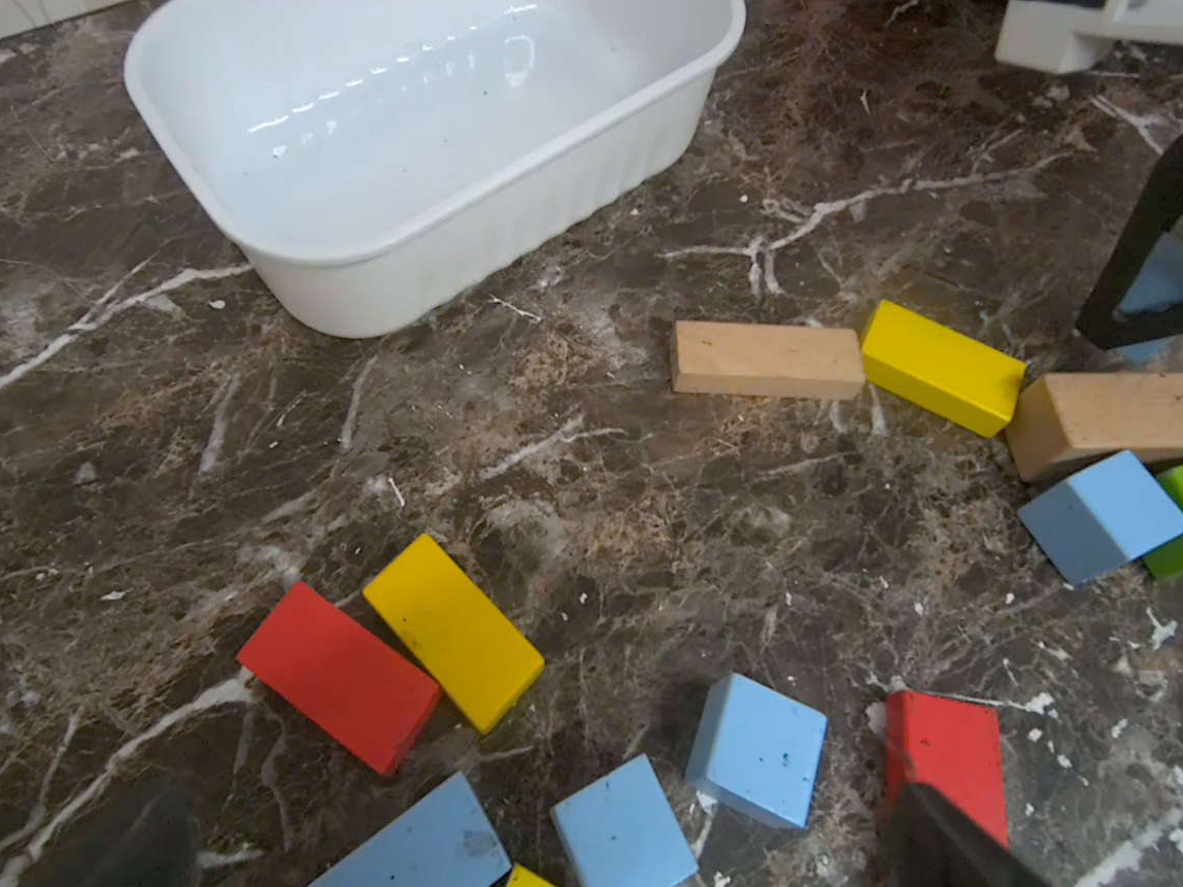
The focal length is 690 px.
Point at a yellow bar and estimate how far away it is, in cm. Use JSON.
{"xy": [440, 614], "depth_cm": 22.9}
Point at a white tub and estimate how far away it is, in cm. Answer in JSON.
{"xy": [406, 95], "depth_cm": 35.3}
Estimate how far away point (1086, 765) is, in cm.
22.7
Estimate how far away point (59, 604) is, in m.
0.24
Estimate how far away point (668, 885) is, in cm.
18.3
